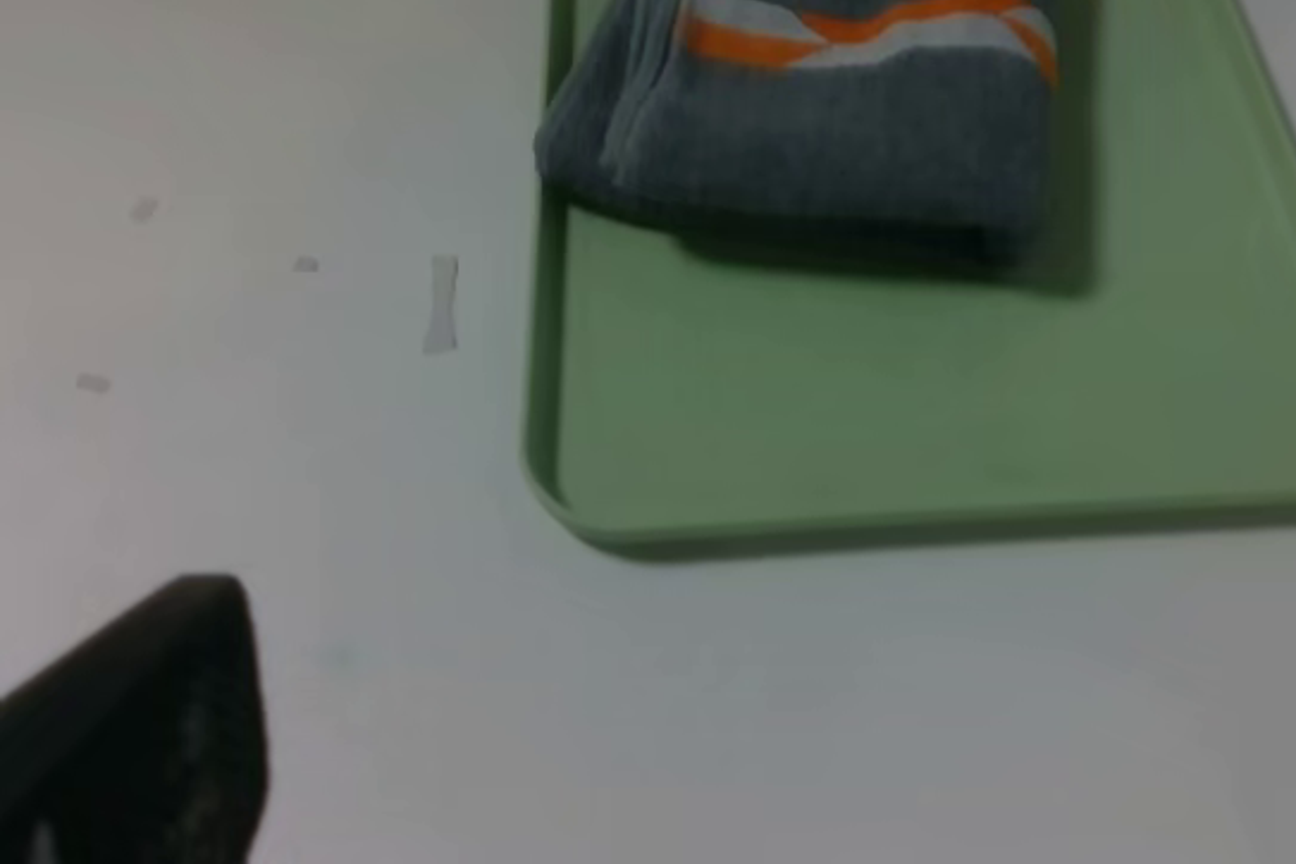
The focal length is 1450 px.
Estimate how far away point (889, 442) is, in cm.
44.7
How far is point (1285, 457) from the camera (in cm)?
44.2
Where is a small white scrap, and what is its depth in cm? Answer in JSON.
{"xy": [442, 301], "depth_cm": 48.4}
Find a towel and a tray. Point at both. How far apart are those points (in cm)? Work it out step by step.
Towel: at (819, 53), depth ≈ 49.8 cm
Tray: at (1180, 363), depth ≈ 46.5 cm
Gap across the image ≈ 15.4 cm
Depth gap = 49.8 - 46.5 = 3.3 cm
Total distance = sqrt(gap across the image^2 + depth gap^2) = sqrt(15.4^2 + 3.3^2) = 15.7 cm
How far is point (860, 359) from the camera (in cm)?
46.7
